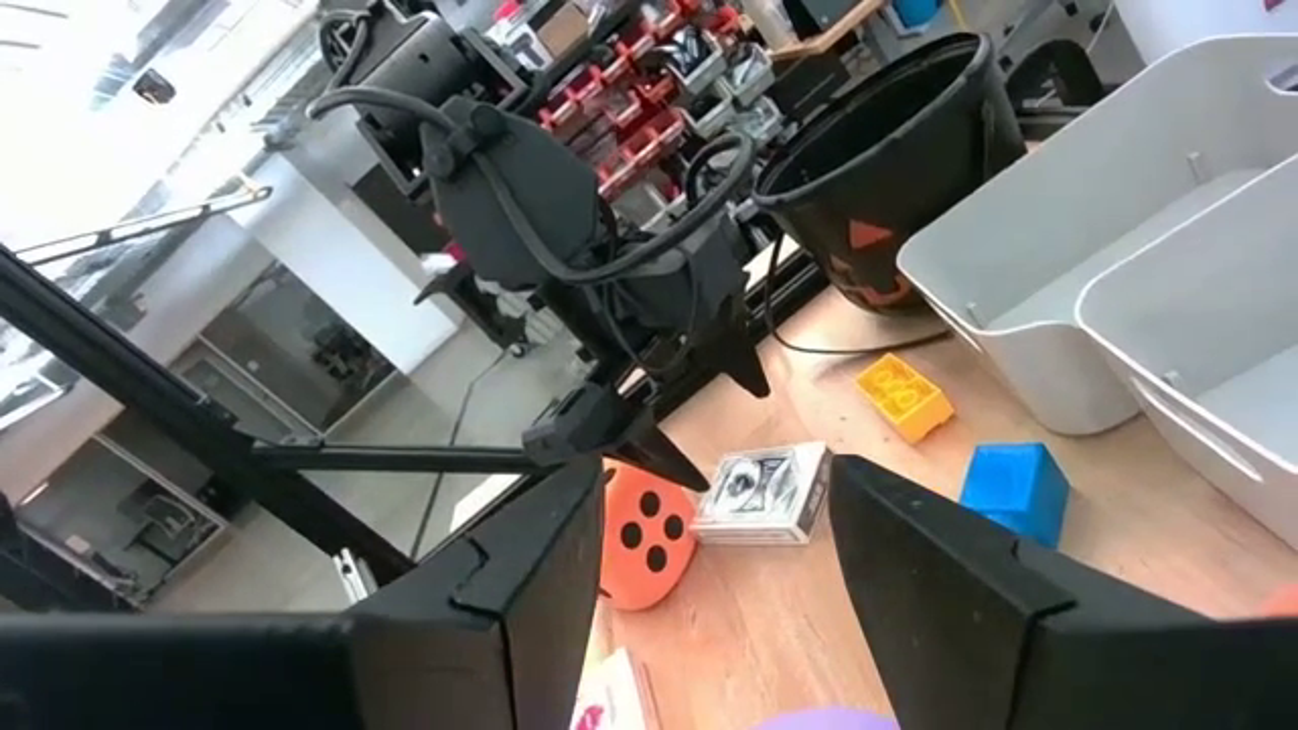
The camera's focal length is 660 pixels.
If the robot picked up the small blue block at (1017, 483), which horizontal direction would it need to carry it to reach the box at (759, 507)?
left
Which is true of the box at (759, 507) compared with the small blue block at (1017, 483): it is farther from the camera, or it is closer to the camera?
farther
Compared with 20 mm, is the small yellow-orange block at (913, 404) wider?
Yes
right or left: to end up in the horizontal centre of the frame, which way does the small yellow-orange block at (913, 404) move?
left
